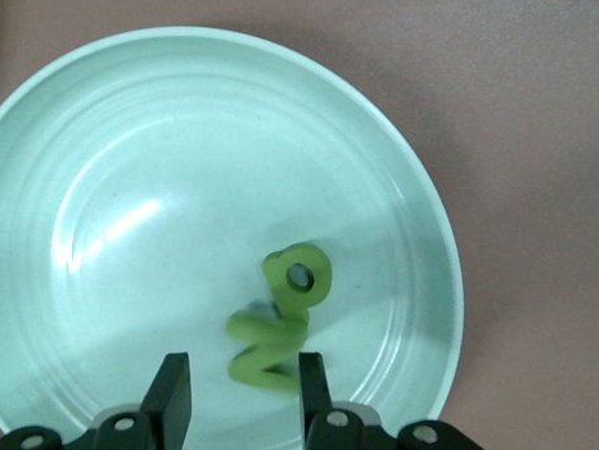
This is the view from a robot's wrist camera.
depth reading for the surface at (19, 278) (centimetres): 20.6
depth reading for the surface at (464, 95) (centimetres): 18.3
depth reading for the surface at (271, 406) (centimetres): 21.3
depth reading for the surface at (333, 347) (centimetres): 20.4
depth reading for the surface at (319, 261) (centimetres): 19.2
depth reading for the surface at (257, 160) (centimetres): 19.1
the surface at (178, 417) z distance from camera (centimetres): 14.3
